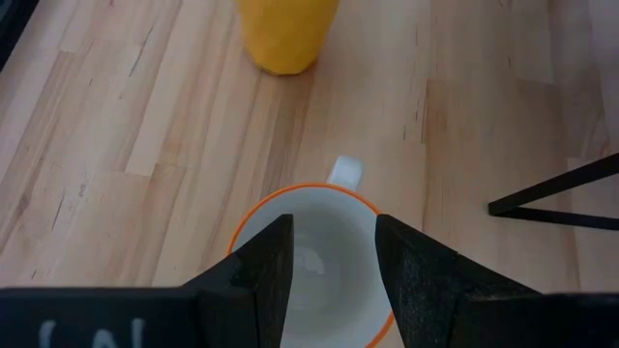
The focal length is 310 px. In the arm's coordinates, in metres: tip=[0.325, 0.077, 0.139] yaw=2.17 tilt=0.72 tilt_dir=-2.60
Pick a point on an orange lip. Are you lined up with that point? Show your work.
Orange lip: at (323, 185)
Going straight down, the gripper lands at: (316, 270)
Error right in the image ~ -0.002 m
Error up in the image ~ 0.032 m
Image right, in the arm's axes = (cos(yaw), sin(yaw)) = (cos(2.17), sin(2.17)) = (-0.564, 0.826)
Image up, in the arm's axes = (-sin(yaw), cos(yaw)) = (-0.826, -0.564)
Move = error right * image right + error up * image up = -0.002 * (-0.564, 0.826) + 0.032 * (-0.826, -0.564) = (-0.025, -0.020) m
New position = tip + move = (0.325, 0.077) + (-0.025, -0.020) = (0.300, 0.057) m
Distance to move = sqrt((-0.025)**2 + (-0.020)**2) = 0.032 m
Lined up (within 0.02 m)? 0.032 >= 0.02, so no
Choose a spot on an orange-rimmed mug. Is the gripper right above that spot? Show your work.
Orange-rimmed mug: at (338, 314)
Going straight down, the gripper lands at: (316, 270)
Error right in the image ~ 0.005 m
Error up in the image ~ -0.029 m
Image right, in the arm's axes = (cos(yaw), sin(yaw)) = (cos(2.17), sin(2.17)) = (-0.564, 0.826)
Image up, in the arm's axes = (-sin(yaw), cos(yaw)) = (-0.826, -0.564)
Move = error right * image right + error up * image up = 0.005 * (-0.564, 0.826) + (-0.029) * (-0.826, -0.564) = (0.021, 0.020) m
New position = tip + move = (0.325, 0.077) + (0.021, 0.020) = (0.346, 0.097) m
Distance to move = sqrt(0.021**2 + 0.020**2) = 0.029 m
Lined up (within 0.02 m)? 0.029 >= 0.02, so no
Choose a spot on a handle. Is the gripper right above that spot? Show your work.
Handle: at (346, 172)
Going straight down, the gripper lands at: (316, 270)
Error right in the image ~ 0.011 m
Error up in the image ~ 0.045 m
Image right, in the arm's axes = (cos(yaw), sin(yaw)) = (cos(2.17), sin(2.17)) = (-0.564, 0.826)
Image up, in the arm's axes = (-sin(yaw), cos(yaw)) = (-0.826, -0.564)
Move = error right * image right + error up * image up = 0.011 * (-0.564, 0.826) + 0.045 * (-0.826, -0.564) = (-0.043, -0.016) m
New position = tip + move = (0.325, 0.077) + (-0.043, -0.016) = (0.282, 0.061) m
Distance to move = sqrt((-0.043)**2 + (-0.016)**2) = 0.046 m
Lined up (within 0.02 m)? 0.046 >= 0.02, so no
